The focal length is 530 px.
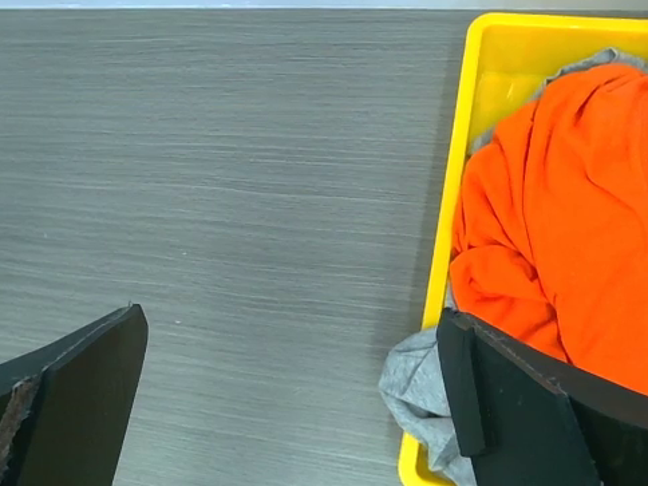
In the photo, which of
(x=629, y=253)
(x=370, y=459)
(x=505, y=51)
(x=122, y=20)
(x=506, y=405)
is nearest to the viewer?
(x=506, y=405)

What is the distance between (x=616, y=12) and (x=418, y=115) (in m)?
0.197

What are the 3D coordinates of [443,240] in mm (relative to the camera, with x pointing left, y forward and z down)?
(-87, 386, -2)

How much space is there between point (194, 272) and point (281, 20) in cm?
27.1

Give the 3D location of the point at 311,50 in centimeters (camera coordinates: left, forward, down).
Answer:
(1.3, 52.3, -19.0)

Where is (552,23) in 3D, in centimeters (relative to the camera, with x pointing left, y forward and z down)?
(-17.9, 42.2, -17.2)

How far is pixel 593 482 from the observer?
76 millimetres

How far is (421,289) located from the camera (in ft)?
1.454

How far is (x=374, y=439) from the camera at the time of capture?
416 mm

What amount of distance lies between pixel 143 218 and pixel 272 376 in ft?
0.653

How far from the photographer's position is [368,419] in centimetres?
42.1

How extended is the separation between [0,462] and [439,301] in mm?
326

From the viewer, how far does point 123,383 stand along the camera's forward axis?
5.10 inches

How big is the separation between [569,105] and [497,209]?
9.0cm

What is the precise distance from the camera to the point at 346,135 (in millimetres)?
493

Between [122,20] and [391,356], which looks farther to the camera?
[122,20]

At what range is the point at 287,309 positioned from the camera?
1.498 ft

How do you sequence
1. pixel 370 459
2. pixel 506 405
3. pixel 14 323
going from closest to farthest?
pixel 506 405 < pixel 370 459 < pixel 14 323

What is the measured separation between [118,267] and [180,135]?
143 mm

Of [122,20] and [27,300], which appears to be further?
[122,20]

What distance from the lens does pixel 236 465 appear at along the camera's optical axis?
42.7 centimetres

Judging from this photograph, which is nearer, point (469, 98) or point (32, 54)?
point (469, 98)

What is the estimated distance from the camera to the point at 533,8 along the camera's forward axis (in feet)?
1.627
